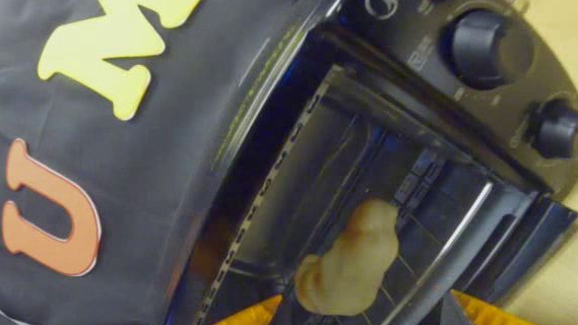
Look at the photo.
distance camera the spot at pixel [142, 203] 0.609 m.
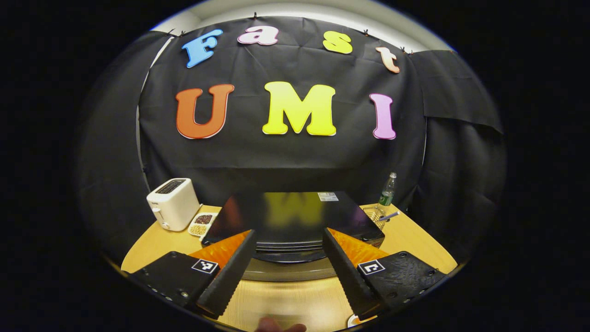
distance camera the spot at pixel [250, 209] 0.287 m.
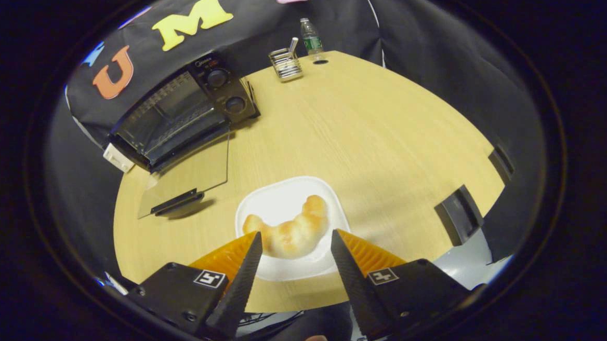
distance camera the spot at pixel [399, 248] 0.138 m.
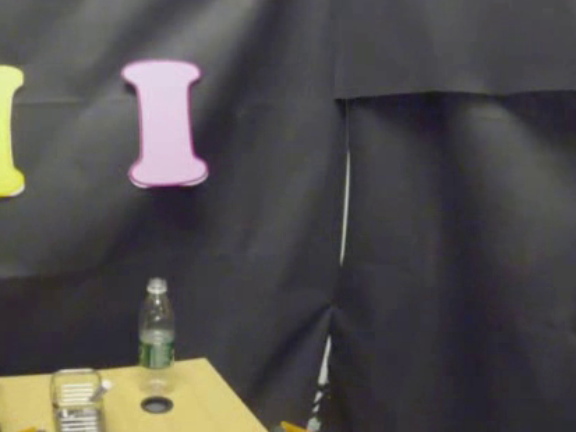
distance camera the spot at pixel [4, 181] 0.734 m.
